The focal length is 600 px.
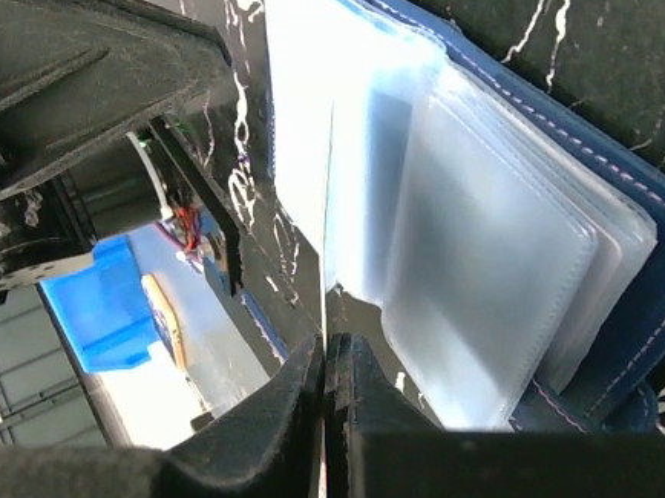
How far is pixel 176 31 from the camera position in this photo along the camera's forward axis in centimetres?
18.2

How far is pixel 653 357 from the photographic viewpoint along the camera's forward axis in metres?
0.112

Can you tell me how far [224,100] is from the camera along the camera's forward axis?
0.279 m

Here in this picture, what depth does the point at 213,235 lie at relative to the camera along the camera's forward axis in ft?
1.223

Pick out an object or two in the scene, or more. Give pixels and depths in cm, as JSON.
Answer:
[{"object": "sleeves", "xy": [484, 252], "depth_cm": 13.1}]

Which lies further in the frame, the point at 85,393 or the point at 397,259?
the point at 85,393

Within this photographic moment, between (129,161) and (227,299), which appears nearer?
(129,161)

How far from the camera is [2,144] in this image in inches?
7.36

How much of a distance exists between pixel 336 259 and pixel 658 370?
11.0 centimetres

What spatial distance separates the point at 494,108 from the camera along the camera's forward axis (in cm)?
12.2

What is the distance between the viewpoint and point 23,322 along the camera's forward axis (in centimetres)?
249.3

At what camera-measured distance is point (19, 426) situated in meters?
2.219

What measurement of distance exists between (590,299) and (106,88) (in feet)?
0.495

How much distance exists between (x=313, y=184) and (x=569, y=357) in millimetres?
103

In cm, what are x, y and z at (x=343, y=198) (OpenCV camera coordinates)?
(0.4, -1.5, 18.5)

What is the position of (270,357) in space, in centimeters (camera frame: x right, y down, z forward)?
(-3.9, 6.9, 38.3)

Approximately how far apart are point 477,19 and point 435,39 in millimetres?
11

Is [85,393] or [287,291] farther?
[85,393]
